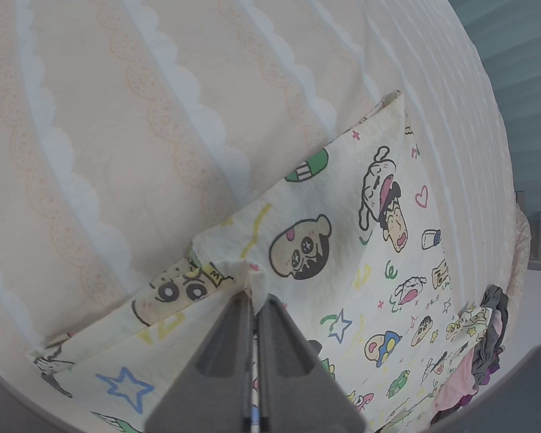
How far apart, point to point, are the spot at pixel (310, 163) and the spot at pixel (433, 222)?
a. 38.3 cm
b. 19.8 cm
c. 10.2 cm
b. 19.8 cm
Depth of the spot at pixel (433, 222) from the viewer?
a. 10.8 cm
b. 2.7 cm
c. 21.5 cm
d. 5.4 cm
c. 21.5 cm
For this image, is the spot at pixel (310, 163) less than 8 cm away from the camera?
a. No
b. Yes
a. No
